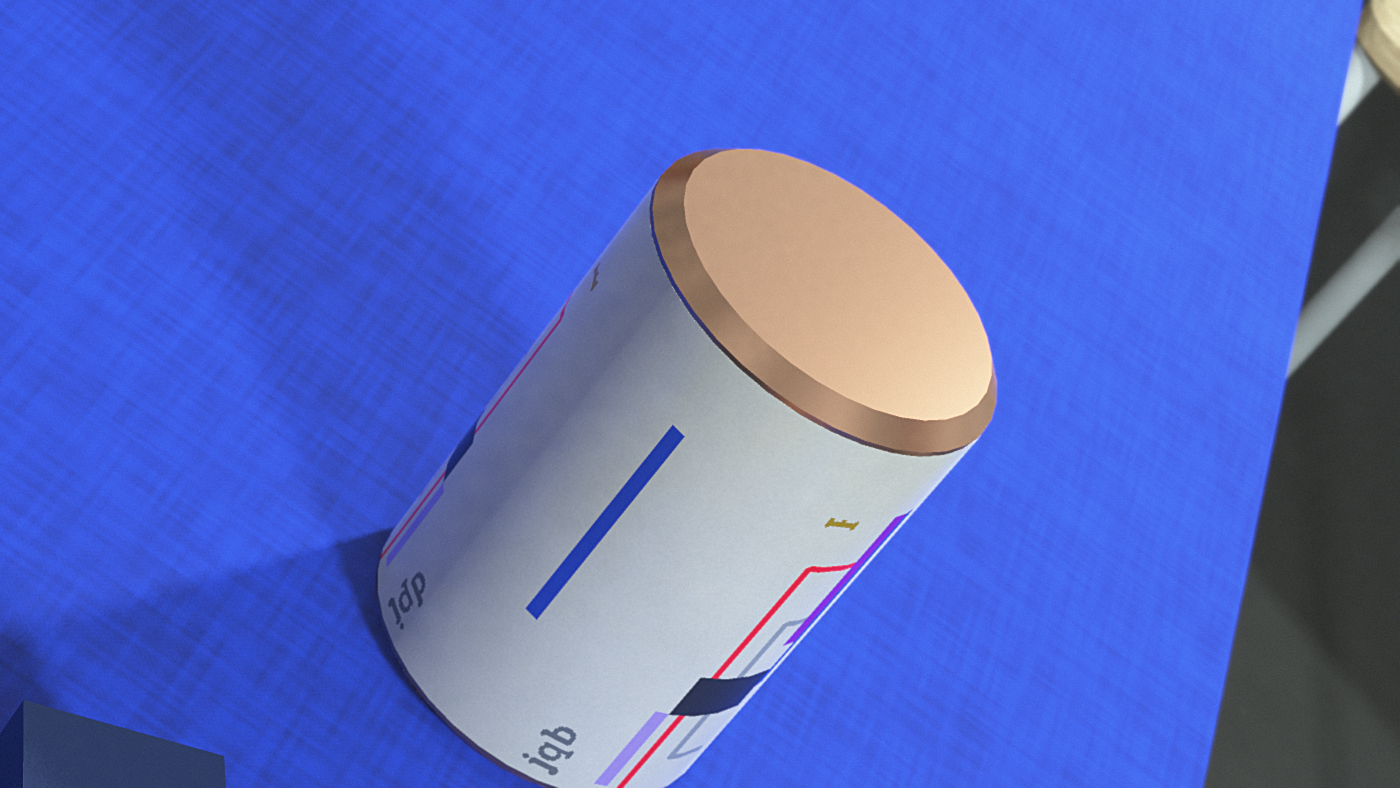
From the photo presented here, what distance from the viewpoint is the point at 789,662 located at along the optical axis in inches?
27.85

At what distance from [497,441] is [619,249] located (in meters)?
0.045

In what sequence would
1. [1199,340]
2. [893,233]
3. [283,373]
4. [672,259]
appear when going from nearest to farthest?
[672,259], [893,233], [283,373], [1199,340]

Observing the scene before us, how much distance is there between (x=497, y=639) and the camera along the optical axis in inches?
24.27

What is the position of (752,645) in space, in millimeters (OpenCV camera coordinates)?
(10, 46, 614)

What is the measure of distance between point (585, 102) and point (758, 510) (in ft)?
0.822

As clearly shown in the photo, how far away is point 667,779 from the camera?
0.646 m

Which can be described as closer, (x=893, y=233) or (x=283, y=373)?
(x=893, y=233)

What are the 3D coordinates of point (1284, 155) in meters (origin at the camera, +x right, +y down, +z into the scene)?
(0.178, -0.073, 1.023)

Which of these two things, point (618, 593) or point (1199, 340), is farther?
point (1199, 340)

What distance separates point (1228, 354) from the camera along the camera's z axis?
913 millimetres

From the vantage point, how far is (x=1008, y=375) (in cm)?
84.0

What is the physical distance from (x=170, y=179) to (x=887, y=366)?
18.7 centimetres

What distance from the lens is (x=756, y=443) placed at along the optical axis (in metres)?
0.579

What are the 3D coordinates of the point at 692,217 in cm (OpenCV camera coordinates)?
(-0.1, -3.1, 58.9)

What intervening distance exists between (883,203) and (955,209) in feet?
0.091

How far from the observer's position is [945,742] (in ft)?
2.357

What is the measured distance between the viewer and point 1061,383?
852mm

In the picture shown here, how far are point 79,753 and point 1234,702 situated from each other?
6.335 feet

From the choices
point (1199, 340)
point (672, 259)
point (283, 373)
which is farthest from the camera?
point (1199, 340)

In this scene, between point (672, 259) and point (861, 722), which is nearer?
point (672, 259)

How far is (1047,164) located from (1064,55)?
66 mm

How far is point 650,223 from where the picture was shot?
1.937 feet
